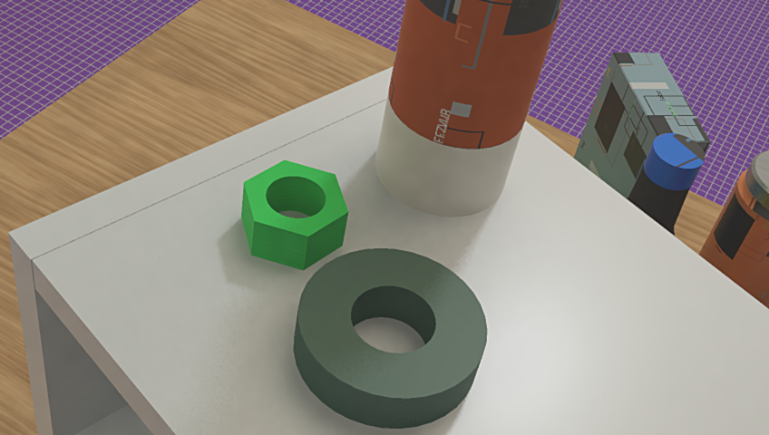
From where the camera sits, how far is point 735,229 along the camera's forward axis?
2.473 ft

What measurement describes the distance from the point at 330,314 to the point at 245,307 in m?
0.040

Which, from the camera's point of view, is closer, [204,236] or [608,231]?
[204,236]

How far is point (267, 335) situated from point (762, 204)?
45.0 centimetres

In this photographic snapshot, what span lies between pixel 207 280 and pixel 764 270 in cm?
48.3

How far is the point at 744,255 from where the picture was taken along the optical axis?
2.482ft

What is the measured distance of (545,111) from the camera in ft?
7.758

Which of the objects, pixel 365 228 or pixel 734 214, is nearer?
pixel 365 228

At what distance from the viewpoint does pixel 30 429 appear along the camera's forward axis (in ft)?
2.216

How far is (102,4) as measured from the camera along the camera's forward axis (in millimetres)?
2398

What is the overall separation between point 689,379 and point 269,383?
16.5cm

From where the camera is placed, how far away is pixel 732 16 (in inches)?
109.00

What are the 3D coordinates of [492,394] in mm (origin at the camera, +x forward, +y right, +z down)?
(399, 41, 67)

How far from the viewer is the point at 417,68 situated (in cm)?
41.9

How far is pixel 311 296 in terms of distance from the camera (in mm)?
394

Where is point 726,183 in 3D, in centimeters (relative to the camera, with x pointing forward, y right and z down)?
(228.3, 73.7, -7.3)

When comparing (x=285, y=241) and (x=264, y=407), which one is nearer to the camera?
(x=264, y=407)

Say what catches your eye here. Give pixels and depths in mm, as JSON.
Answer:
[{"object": "nut", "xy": [297, 197], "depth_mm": 445}]
